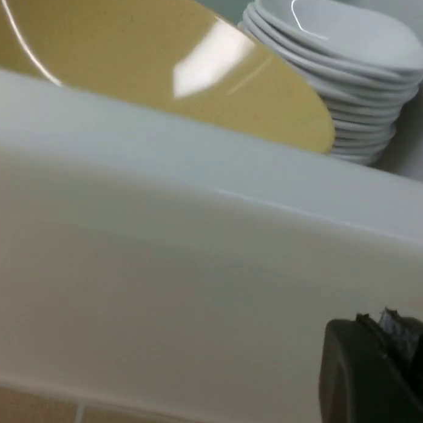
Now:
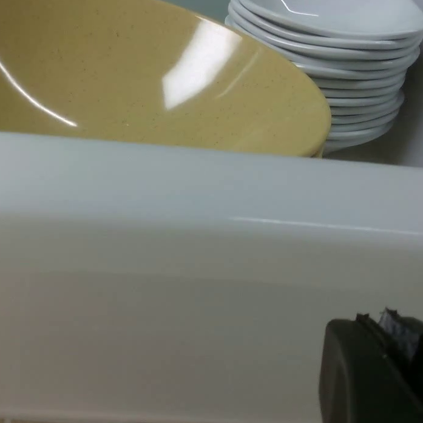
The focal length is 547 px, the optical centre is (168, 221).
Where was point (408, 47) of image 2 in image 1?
[409, 83]
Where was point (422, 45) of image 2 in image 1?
[421, 84]
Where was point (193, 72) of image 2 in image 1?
[202, 68]
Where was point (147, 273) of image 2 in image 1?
[156, 238]
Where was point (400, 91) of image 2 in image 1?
[393, 123]
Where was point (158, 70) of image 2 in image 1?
[169, 58]
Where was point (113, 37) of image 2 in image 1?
[128, 18]
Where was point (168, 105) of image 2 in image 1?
[176, 93]
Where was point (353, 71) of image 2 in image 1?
[354, 96]
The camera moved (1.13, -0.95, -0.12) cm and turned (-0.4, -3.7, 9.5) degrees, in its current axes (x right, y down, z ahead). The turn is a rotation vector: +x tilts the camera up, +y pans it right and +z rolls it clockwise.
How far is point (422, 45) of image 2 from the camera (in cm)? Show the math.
Same point in image 1: (421, 84)
Lens distortion: small
With the camera's turn undone = (421, 84) rotated by (0.4, 3.7, -9.5) degrees = (438, 31)
Parallax in x = 438 - 422 = 16 px
Pixels from centre = 438 - 168 = 270 px
Depth = (focal length × move right - pixels from centre × move ahead) / parallax = (547 × 1.13 - 270 × (-0.12)) / 16 = (618.11 - (-32.4)) / 16 = 650.51 / 16 = 40.7 cm
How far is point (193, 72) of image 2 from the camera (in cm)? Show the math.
Same point in image 1: (202, 68)
Lens distortion: small
With the camera's turn undone = (202, 68) rotated by (0.4, 3.7, -9.5) degrees = (211, 57)
Parallax in x = 211 - 193 = 18 px
Pixels from centre = 211 - 168 = 43 px
Depth = (focal length × move right - pixels from centre × move ahead) / parallax = (547 × 1.13 - 43 × (-0.12)) / 18 = (618.11 - (-5.16)) / 18 = 623.27 / 18 = 34.6 cm
